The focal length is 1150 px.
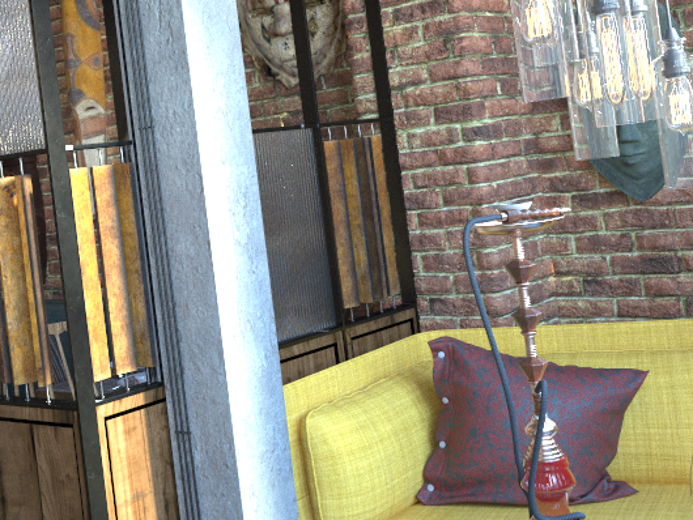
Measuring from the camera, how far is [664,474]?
3224mm

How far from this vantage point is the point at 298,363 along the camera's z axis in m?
3.27

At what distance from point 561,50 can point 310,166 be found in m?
1.48

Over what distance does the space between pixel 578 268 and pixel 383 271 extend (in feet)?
2.12

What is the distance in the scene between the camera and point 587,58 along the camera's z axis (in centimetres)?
195

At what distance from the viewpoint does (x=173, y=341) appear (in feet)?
9.10

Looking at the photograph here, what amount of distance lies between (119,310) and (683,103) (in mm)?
1388

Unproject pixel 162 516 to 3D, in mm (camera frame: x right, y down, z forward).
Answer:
(-443, 618, 2827)

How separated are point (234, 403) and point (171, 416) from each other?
20 cm

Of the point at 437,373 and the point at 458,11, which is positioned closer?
the point at 437,373

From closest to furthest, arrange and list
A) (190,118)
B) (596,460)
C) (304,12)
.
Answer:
(190,118), (596,460), (304,12)

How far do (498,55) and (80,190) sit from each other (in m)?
1.58

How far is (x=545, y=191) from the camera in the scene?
12.6 ft

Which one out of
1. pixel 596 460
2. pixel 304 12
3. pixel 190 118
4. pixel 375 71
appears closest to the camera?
pixel 190 118

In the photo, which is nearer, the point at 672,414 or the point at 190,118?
the point at 190,118

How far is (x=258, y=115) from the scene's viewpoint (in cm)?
447

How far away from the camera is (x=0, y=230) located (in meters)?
2.70

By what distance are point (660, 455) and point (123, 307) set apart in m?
1.46

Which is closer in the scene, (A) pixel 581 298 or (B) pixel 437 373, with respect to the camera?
(B) pixel 437 373

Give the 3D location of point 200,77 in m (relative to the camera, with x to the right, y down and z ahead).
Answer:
(-0.34, -0.42, 2.65)

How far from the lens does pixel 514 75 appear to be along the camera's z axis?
3.74 meters

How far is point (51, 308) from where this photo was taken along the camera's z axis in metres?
5.07

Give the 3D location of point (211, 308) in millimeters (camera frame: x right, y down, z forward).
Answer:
(-313, 114, 2684)
